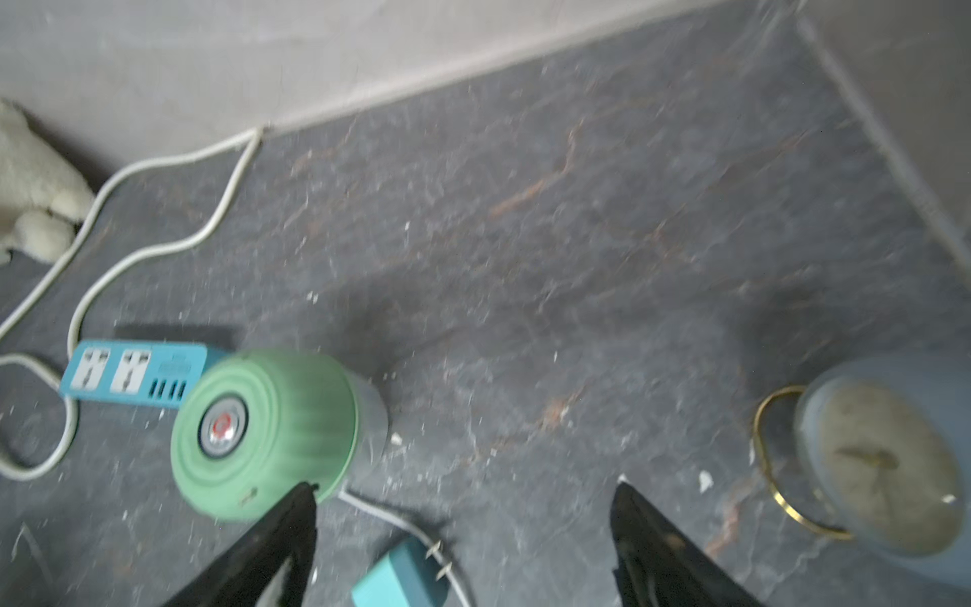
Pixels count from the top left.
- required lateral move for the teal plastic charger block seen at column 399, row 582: left
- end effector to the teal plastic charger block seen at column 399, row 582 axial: 53 millimeters
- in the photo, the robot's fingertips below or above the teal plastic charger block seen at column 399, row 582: above
